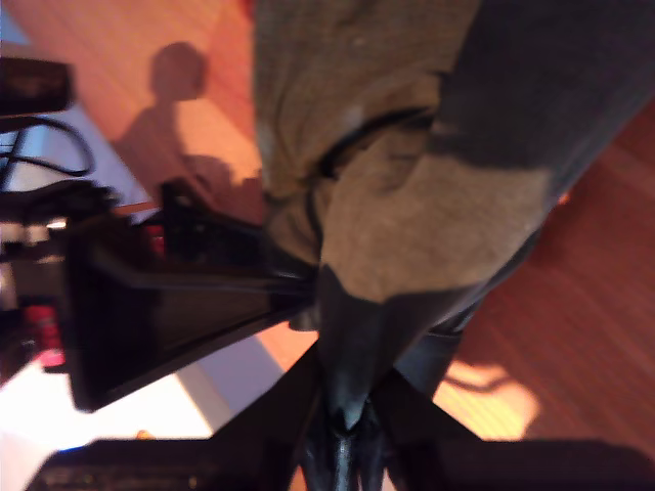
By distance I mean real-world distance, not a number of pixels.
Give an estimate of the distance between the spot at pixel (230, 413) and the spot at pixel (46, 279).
Approximately 19.0 centimeters
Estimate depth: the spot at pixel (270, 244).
Approximately 20.1 centimeters
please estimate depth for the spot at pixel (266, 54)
Approximately 21.0 centimeters
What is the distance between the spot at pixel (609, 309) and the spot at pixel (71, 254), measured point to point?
Approximately 17.2 centimeters
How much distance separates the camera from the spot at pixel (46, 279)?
Approximately 14.0 centimeters
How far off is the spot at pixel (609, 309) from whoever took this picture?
Approximately 15.3 centimeters
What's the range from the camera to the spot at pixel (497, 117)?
Approximately 13.3 centimeters
